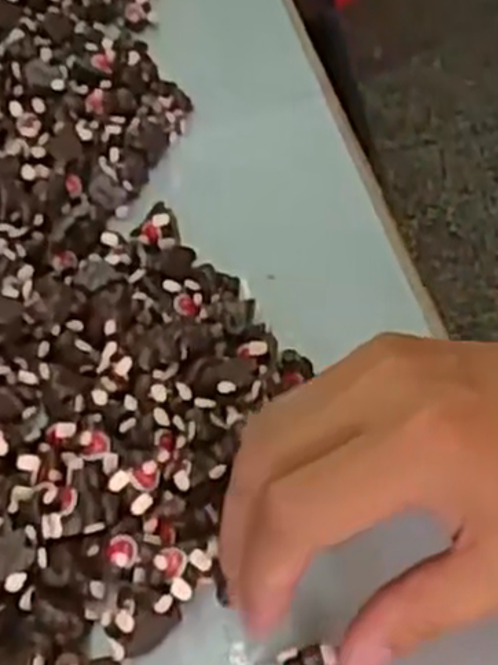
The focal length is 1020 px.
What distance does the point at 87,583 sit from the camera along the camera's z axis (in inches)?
14.51

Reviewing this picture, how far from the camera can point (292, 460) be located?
0.988 ft

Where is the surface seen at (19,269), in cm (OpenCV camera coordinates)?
(-10.2, -2.9, 47.3)

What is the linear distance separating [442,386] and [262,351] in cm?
13.4

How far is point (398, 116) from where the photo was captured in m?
1.730

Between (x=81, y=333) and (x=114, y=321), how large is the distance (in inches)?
0.71

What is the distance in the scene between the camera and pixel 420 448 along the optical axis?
28.7cm

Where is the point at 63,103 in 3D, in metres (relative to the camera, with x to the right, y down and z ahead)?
(-0.094, -0.118, 0.534)

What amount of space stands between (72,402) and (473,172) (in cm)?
129.4

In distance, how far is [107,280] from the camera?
444 mm

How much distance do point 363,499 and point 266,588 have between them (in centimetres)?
3.7

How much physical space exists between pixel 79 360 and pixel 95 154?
0.146m

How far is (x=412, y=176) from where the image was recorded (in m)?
1.607

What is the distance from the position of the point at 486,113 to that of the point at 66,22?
1.240 metres

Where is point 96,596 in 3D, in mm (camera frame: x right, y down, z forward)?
(-52, 92, 370)

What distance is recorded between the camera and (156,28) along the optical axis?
63.9cm

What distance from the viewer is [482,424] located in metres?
0.290

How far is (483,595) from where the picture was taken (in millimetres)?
304
